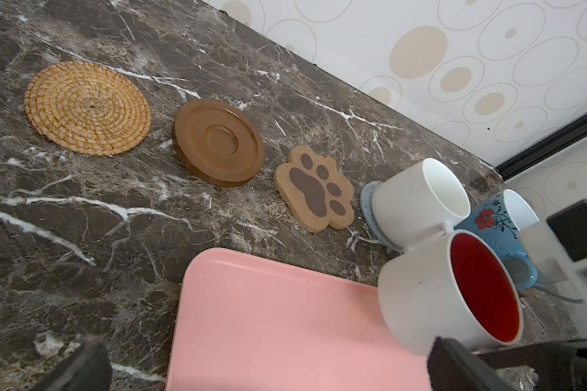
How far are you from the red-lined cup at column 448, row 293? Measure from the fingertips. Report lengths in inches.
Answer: approx. 7.9 in
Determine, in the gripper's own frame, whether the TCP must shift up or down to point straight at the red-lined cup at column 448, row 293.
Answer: down
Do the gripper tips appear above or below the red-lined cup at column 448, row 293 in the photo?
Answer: below
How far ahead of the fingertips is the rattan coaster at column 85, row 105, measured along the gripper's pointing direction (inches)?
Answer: approx. 9.6 in
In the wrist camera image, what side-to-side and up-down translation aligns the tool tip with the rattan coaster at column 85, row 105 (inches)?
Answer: left 6.7 in, then up 0.3 in
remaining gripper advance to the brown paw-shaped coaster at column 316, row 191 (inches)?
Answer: approx. 11.7 in
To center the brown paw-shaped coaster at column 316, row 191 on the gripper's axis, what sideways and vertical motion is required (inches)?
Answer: right 2.5 in, then down 4.4 in
